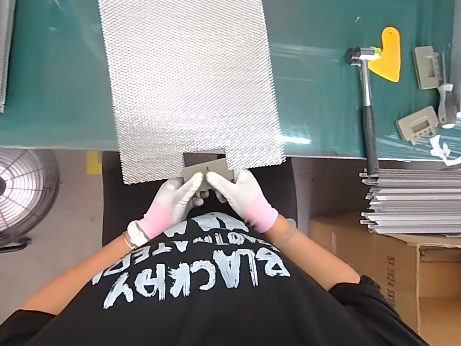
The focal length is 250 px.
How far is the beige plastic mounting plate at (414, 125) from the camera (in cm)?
49.8
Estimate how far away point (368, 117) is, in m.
0.463
